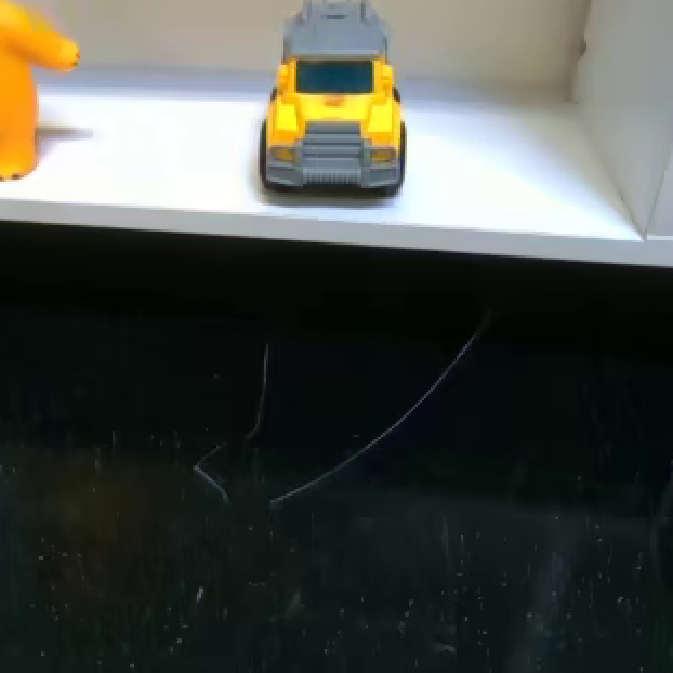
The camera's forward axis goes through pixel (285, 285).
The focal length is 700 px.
Measured from the camera, what are the coordinates of the yellow toy truck along x right, y down, z forward? Please use cm.
=> 1.9, -5.5, 27.9
